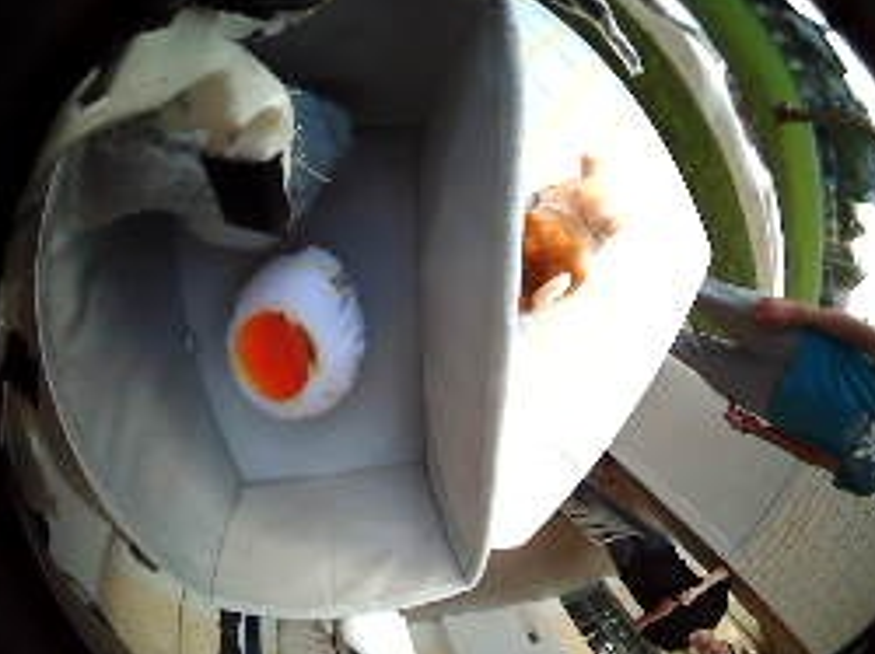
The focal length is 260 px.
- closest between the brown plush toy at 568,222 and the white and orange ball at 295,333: The white and orange ball
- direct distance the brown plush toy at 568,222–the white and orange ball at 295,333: 213 mm
